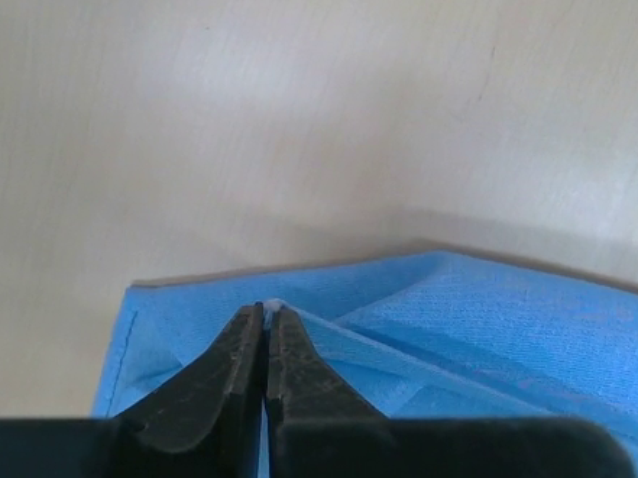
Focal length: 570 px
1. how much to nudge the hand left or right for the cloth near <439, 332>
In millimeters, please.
51 mm right
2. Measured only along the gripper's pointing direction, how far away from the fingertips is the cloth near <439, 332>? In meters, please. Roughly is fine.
0.01 m
